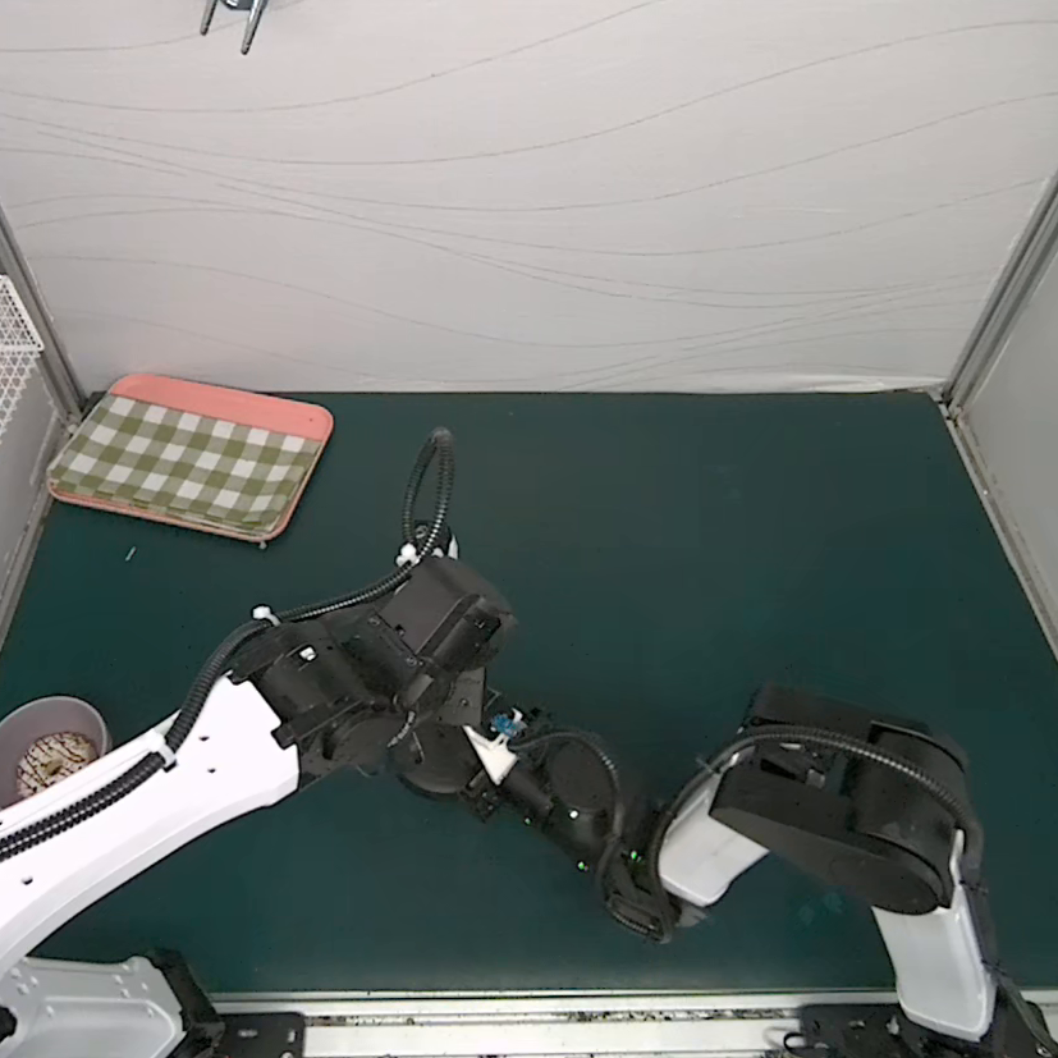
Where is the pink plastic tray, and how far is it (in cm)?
(189, 398), 123.2 cm
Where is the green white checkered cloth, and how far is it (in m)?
(160, 461), 1.162 m
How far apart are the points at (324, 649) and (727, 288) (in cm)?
80.9
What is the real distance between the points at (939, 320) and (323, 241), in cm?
78.1
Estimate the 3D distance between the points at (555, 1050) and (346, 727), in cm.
44.1
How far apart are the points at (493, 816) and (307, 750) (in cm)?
36.0
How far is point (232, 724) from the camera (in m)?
0.498
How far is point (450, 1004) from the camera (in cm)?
78.4
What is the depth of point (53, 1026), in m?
0.515
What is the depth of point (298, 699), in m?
0.522
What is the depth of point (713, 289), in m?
1.163
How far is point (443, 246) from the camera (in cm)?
111.2
